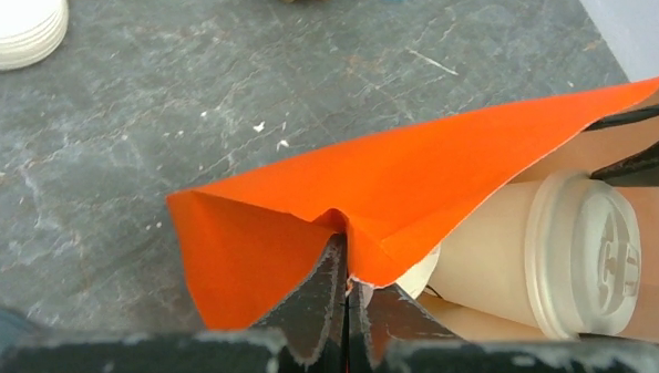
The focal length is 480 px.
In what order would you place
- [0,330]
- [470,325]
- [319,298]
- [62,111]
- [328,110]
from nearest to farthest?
[319,298], [470,325], [0,330], [62,111], [328,110]

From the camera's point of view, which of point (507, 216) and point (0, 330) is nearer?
point (507, 216)

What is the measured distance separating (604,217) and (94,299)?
0.303 meters

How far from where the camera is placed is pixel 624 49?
2.376 ft

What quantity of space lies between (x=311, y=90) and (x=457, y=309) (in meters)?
0.257

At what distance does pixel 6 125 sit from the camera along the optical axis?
1.097 feet

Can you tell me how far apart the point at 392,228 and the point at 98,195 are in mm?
281

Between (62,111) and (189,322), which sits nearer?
(189,322)

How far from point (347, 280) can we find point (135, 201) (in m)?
0.279

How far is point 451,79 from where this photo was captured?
53.5cm

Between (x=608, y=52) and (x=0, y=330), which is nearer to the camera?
(x=0, y=330)

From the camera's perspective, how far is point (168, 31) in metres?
0.413

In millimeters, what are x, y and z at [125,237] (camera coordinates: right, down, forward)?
(-140, 35, 336)

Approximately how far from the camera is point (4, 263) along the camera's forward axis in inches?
11.93

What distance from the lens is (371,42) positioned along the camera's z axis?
0.507 meters

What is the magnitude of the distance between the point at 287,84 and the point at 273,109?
32 millimetres

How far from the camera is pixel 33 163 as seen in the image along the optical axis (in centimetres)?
33.2

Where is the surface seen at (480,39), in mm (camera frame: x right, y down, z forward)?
(188, -184, 586)

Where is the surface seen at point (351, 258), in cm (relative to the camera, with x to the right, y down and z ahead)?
(0.6, 1.9, 12.4)

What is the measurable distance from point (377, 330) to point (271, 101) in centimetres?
36.7

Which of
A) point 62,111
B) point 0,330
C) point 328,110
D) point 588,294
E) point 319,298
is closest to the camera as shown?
point 319,298

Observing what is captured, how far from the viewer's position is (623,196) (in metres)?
0.234

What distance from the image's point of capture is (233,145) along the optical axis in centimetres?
39.5
